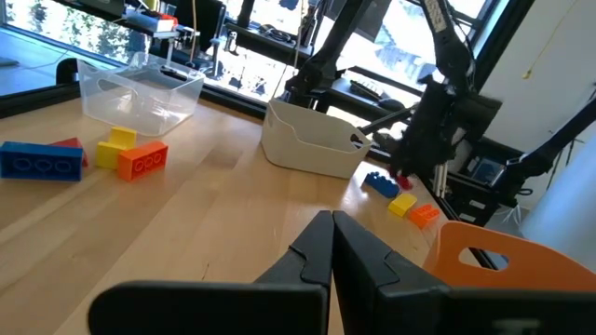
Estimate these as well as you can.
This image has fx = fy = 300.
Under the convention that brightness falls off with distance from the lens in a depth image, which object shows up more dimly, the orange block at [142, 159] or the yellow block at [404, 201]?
the yellow block
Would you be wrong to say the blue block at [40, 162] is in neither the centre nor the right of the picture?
no
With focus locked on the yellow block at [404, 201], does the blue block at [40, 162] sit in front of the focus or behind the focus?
in front of the focus
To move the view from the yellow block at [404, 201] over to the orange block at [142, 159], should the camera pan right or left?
left
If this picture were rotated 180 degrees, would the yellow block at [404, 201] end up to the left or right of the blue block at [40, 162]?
left
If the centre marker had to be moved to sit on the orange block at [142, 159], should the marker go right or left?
left
